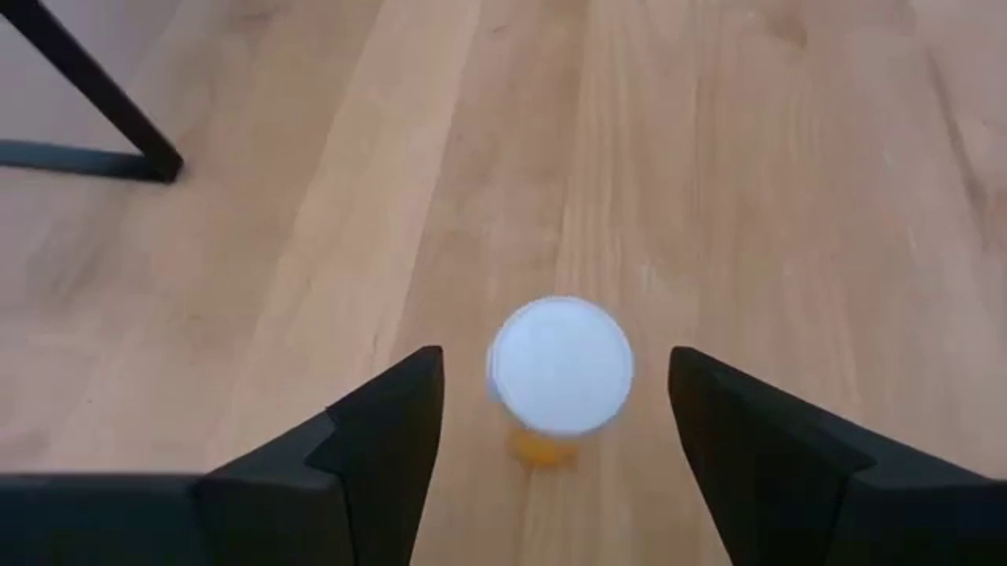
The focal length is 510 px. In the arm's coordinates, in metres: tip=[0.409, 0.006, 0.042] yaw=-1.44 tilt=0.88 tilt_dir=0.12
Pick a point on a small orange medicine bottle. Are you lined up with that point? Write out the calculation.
Small orange medicine bottle: pixel (560, 367)
Going straight down, the gripper lands at: (554, 377)
Offset right in the picture: about -0.001 m
Offset up in the picture: about -0.006 m
Picture right, in the arm's axes = (cos(yaw), sin(yaw)) = (cos(-1.44), sin(-1.44)) = (0.130, -0.991)
Picture up, in the arm's axes = (-sin(yaw), cos(yaw)) = (0.991, 0.130)
Move = offset right * picture right + offset up * picture up = -0.001 * (0.130, -0.991) + (-0.006) * (0.991, 0.130) = (-0.006, 0.000) m
Goal = tip + move = (0.409, 0.006) + (-0.006, 0.000) = (0.403, 0.006) m
Distance to move = sqrt((-0.006)^2 + 0.000^2) = 0.006 m
Lined up (within 0.02 m)? 0.006 < 0.02, so yes
